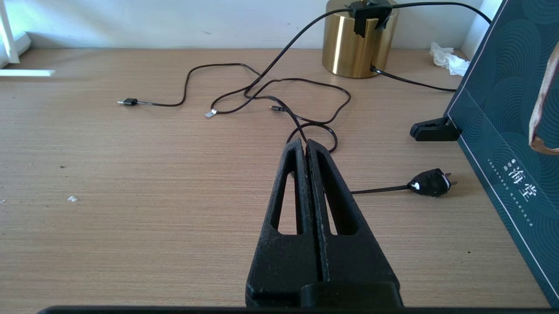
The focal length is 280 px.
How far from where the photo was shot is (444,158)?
38.4 centimetres

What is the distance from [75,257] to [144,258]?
0.074 m

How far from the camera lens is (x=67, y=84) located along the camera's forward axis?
0.503 metres

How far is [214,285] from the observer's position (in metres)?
0.270

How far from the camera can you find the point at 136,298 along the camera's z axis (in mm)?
262

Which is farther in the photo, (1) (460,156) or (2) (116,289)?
(1) (460,156)

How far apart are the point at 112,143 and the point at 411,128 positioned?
42.9cm

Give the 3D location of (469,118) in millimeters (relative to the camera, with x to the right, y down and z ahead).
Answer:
(254, -53, 377)

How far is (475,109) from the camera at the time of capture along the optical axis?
0.367 m

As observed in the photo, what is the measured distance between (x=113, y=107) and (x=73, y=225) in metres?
0.218

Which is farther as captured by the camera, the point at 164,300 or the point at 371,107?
the point at 371,107

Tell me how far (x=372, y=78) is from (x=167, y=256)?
43.2 centimetres

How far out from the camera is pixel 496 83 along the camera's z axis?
1.076 feet

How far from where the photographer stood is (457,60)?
50.5 centimetres

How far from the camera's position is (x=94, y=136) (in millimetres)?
412

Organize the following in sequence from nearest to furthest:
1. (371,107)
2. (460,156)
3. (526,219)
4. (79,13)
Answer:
(526,219) < (460,156) < (371,107) < (79,13)

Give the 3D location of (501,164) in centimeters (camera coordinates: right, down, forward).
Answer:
(25.5, 0.7, 32.3)

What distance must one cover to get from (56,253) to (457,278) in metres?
0.412

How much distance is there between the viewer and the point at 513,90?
11.94 inches

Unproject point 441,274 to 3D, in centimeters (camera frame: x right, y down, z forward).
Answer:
(16.0, 11.6, 27.9)

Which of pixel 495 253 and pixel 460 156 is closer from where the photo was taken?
pixel 495 253

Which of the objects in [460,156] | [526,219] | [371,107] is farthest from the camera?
[371,107]

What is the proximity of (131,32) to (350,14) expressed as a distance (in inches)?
17.14
